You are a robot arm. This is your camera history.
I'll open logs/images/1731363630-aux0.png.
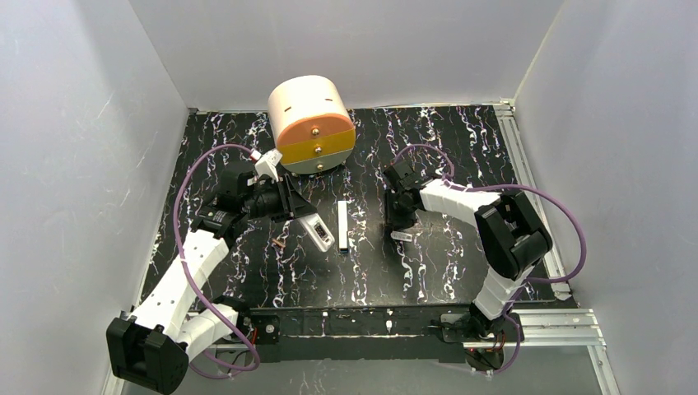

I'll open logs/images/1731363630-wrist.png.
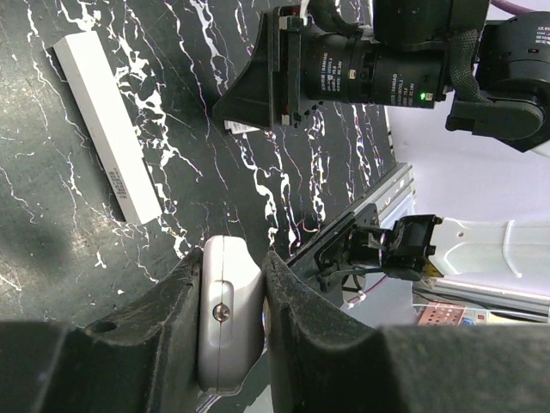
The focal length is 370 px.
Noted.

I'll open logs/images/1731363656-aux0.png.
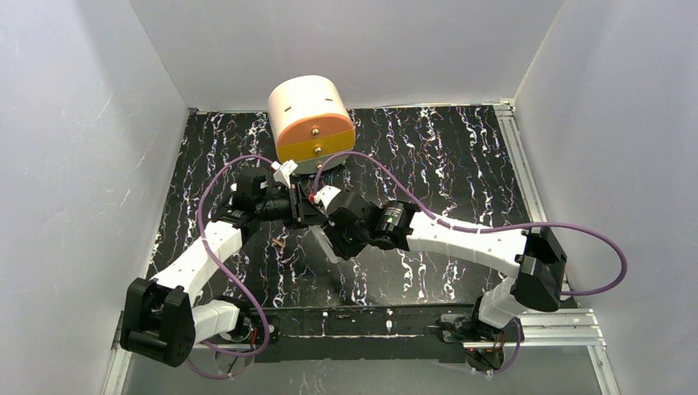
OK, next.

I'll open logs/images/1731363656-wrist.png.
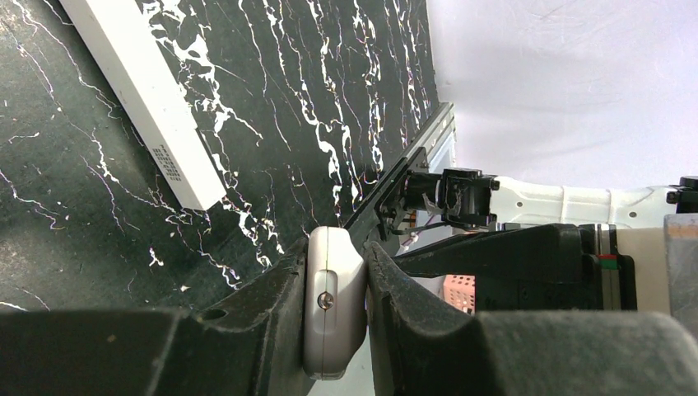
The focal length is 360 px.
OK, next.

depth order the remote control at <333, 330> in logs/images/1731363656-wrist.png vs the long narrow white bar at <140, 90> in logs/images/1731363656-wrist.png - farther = long narrow white bar
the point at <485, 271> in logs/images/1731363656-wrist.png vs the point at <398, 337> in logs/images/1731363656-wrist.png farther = point at <485, 271> in logs/images/1731363656-wrist.png
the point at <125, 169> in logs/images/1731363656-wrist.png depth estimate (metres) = 0.222
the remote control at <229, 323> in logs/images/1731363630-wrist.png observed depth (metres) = 0.108
